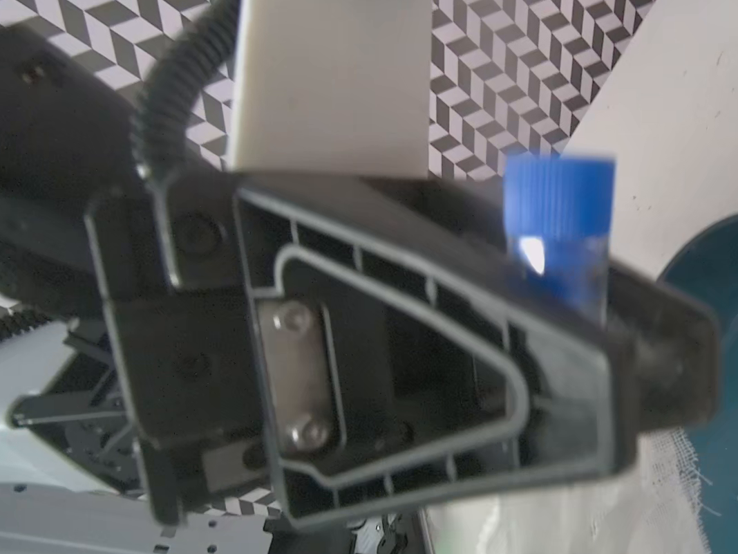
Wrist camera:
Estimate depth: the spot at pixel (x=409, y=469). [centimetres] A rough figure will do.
approximately 8 centimetres

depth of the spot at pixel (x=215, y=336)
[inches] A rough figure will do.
approximately 4 inches

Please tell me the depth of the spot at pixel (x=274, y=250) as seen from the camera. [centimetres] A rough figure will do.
approximately 10 centimetres

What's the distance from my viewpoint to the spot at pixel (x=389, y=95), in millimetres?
approximately 119 millimetres

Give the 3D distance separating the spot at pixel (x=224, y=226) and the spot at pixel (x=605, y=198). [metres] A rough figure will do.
approximately 0.07 metres

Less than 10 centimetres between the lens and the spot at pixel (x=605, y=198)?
yep

